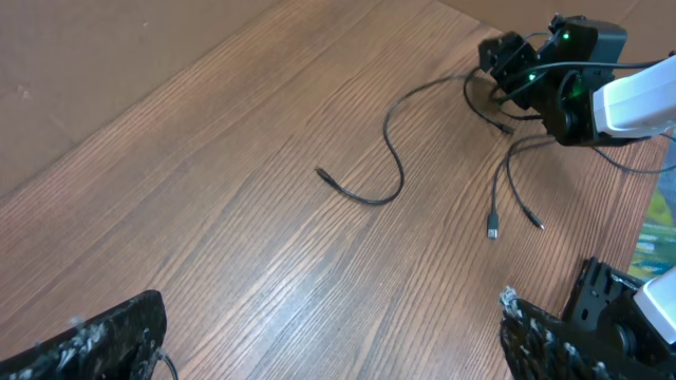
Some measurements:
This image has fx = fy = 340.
Is the distance from the camera to the spot at 525,186 smaller than the distance from the camera to the spot at 362,20? Yes or no? -> Yes.
Estimate depth: the spot at 22,288. -> 44.9 centimeters.
depth of the spot at 74,247 -> 47.7 centimeters.
Depth reading at the spot at 423,108? -> 63.6 centimeters.
Give me the depth of the spot at 544,75. -> 47.2 centimeters.
